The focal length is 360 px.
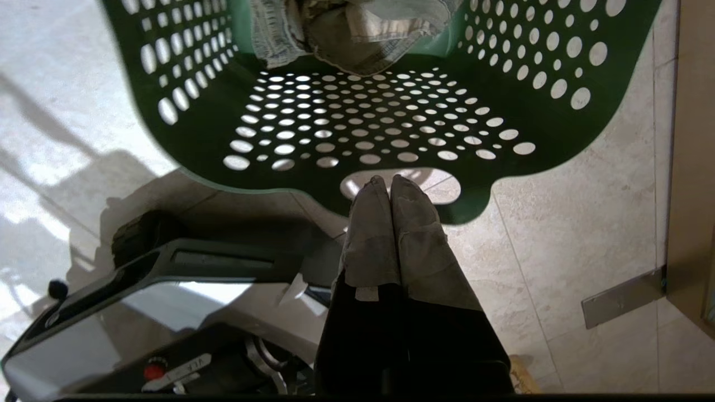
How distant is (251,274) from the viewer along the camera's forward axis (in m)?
0.455

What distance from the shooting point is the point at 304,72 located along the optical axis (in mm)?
523

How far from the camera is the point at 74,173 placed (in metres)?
0.567

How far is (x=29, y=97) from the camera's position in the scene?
0.504 m

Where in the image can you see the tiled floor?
[565,223]

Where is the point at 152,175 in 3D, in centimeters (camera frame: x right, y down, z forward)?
(-33.4, -4.4, 58.8)

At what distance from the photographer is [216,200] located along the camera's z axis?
625mm

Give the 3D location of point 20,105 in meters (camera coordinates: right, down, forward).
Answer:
(-0.471, -0.135, 0.507)

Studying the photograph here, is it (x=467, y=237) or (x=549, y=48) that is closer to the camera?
(x=549, y=48)

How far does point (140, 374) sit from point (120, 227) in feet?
0.861

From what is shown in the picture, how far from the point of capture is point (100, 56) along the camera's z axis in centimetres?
49.2

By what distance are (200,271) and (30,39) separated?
1.225 ft

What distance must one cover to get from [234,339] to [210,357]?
4.3 centimetres

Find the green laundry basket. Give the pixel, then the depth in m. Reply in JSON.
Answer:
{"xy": [185, 84], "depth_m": 0.340}

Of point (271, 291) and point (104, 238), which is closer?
point (271, 291)

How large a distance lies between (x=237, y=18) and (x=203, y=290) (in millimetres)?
342

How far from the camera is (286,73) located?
1.695ft

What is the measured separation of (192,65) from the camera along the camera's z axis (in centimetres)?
36.2

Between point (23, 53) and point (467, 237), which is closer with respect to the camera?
point (23, 53)
